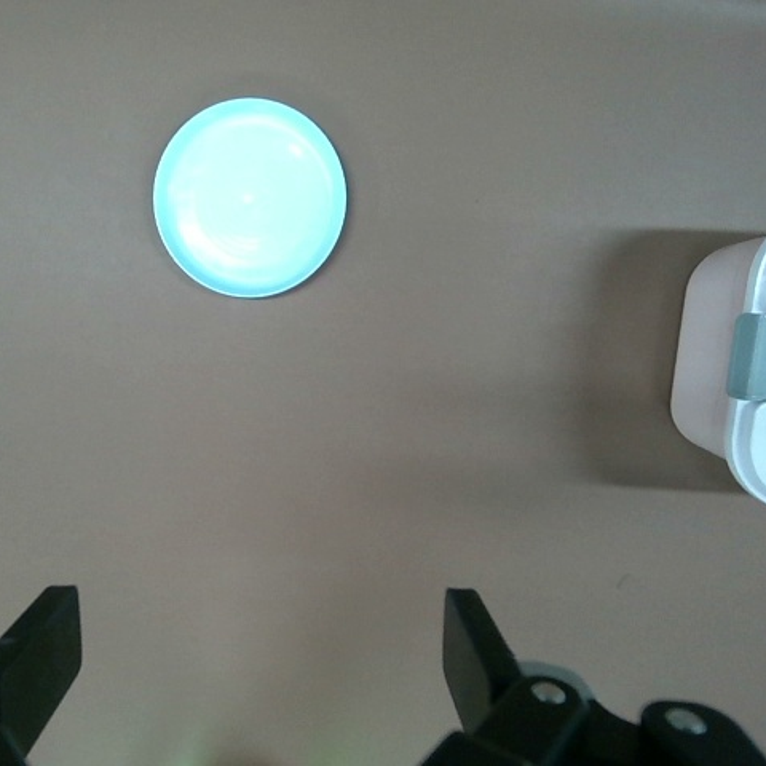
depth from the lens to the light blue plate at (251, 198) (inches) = 23
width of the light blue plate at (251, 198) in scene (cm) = 18
